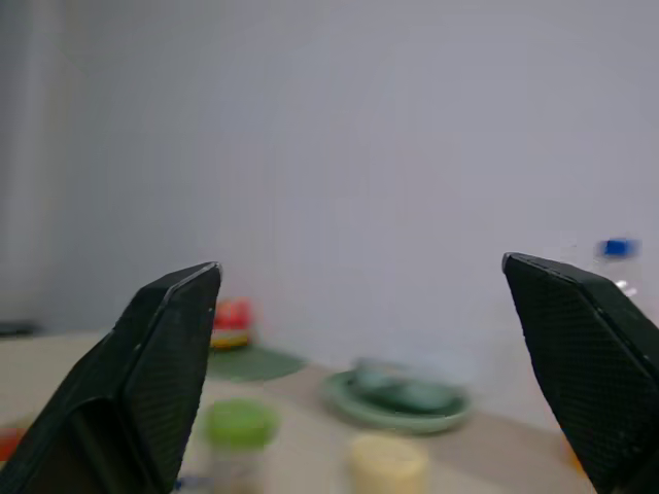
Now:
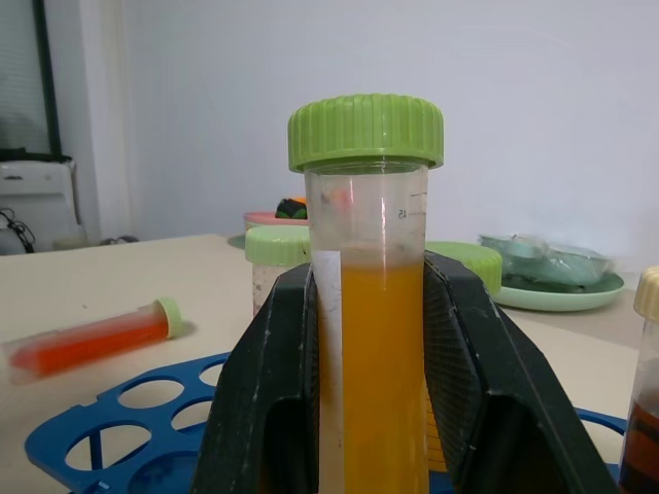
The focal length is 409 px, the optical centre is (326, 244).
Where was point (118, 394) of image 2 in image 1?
out of view
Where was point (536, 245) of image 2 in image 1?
[395, 374]
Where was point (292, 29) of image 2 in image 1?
[220, 156]
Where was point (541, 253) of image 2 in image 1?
[399, 381]
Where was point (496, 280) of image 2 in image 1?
[269, 437]
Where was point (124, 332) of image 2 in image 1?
out of view
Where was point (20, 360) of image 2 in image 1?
out of view
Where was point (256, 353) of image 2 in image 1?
on the gripper
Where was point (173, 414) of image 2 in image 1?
out of view
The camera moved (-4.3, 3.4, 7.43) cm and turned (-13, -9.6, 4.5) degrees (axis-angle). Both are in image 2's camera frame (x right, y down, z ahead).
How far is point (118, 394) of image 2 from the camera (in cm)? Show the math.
Match in image 1: out of view, so can't triangulate
Depth by eye ≈ 16.4 cm
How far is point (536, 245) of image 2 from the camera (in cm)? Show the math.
Match in image 1: (395, 374)
Lens distortion: small
With the camera's turn undone = (395, 374) rotated by (13, 9.6, -4.5) degrees = (470, 272)
Parallax in x = 470 - 536 = -66 px
Pixels from centre = 470 - 326 = 144 px
Depth = (focal length · move right - pixels from centre · move ahead) / parallax = (409 · (-4.3) - 144 · 7.43) / (-66) = (-1758.7 - 1069.92) / (-66) = -2828.62 / (-66) = 42.9 cm
